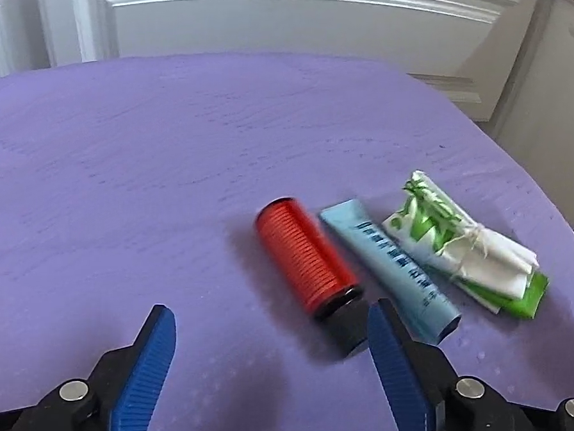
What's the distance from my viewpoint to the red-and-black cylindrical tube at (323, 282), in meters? Its depth is about 0.148 m.
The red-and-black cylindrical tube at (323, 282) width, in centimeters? Close to 2.3 cm.
